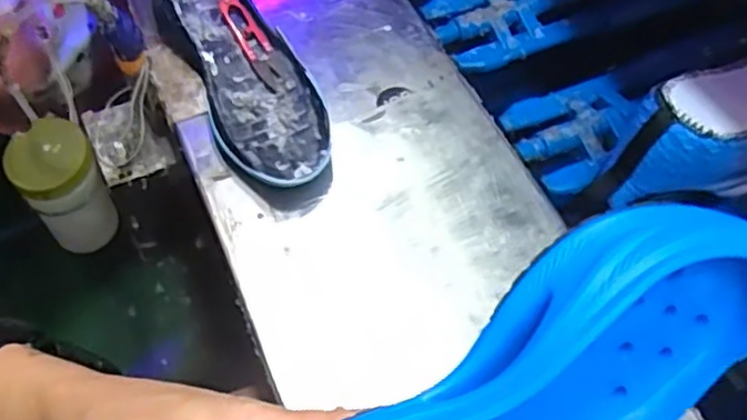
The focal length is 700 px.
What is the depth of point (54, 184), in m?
0.618
